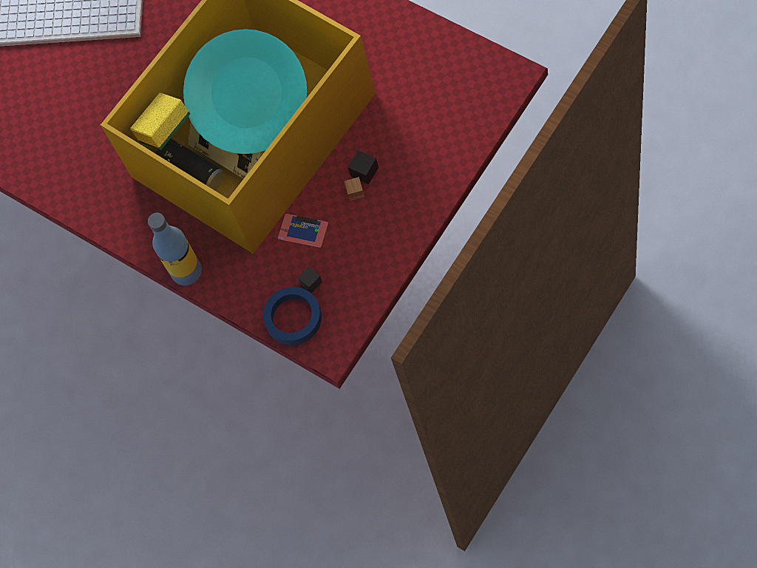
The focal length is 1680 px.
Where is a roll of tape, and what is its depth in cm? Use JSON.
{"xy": [282, 298], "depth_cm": 310.2}
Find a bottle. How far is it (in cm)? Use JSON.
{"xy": [174, 251], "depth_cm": 302.2}
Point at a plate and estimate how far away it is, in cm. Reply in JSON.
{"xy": [243, 90], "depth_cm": 312.6}
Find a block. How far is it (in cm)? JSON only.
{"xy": [363, 166], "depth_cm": 315.8}
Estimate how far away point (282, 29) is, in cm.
325.5
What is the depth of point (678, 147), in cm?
405.3
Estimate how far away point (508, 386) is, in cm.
332.1
